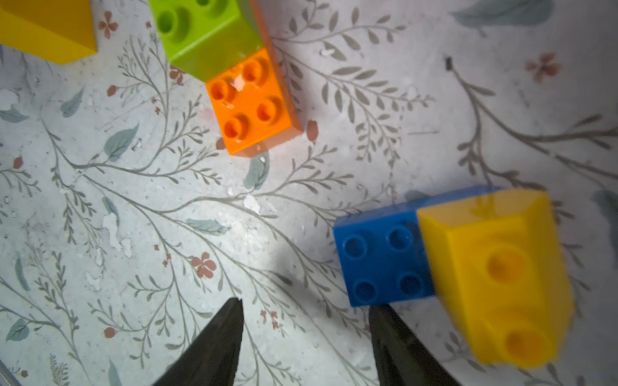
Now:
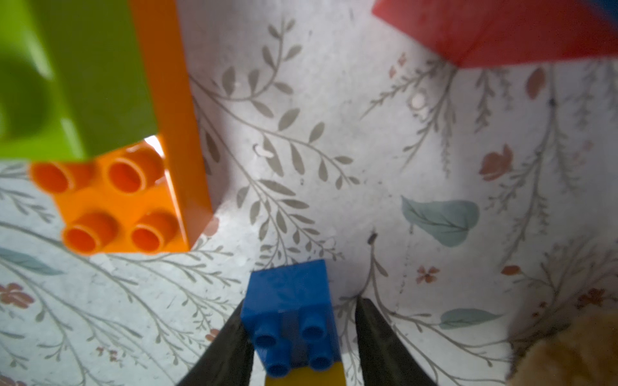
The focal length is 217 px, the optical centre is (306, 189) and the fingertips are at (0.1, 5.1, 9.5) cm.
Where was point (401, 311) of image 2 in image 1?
[549, 130]
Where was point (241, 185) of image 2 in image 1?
[322, 85]
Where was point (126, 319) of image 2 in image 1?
[276, 263]
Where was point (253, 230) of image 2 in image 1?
[343, 117]
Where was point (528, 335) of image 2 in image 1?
out of view
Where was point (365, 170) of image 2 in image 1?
[404, 15]
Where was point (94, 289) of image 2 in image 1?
[250, 235]
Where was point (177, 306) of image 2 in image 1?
[311, 229]
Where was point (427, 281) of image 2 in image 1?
[551, 74]
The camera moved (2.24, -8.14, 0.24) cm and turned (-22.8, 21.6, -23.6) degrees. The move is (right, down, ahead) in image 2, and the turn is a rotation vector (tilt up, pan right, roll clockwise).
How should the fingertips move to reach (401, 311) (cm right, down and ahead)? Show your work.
Match in image 1: (549, 130)
Lens distortion: small
With the camera's turn undone = (549, 130) rotated by (22.8, -21.6, 23.6) degrees = (445, 133)
Shift in y = 133 - 311 = -178 px
Pixels from centre = 133 - 189 = -56 px
Depth = (focal length · move down - pixels from centre · move ahead) / shift = (217 · (-8.14) - (-56) · 0.24) / (-178) = (-1766.38 - (-13.44)) / (-178) = -1752.94 / (-178) = 9.8 cm
Right of the camera ≈ 4.3 cm
Down from the camera ≈ 5.2 cm
From the fingertips = (right, down, depth) - fingertips = (4.3, 5.2, 9.8) - (0.1, 5.1, 9.5) = (4.2, 0.1, 0.3) cm
Between the fingers? maybe
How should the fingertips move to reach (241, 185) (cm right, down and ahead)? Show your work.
Match in image 1: (322, 85)
Lens distortion: small
With the camera's turn undone = (322, 85) rotated by (22.8, -21.6, 23.6) degrees = (309, -50)
Shift in y = -50 - 185 = -235 px
Pixels from centre = -50 - 189 = -239 px
Depth = (focal length · move down - pixels from centre · move ahead) / shift = (217 · (-8.14) - (-239) · 0.24) / (-235) = (-1766.38 - (-57.36)) / (-235) = -1709.02 / (-235) = 7.3 cm
Right of the camera = (x - centre x) · depth / focal length = (241 - 306) · 7.3 / 217 = -2.2 cm
Down from the camera = (y - centre y) · depth / focal length = (185 - 189) · 7.3 / 217 = -0.1 cm
From the fingertips = (right, down, depth) - fingertips = (-2.2, -0.1, 7.3) - (0.1, 5.1, 9.5) = (-2.3, -5.2, -2.2) cm
Between the fingers? no
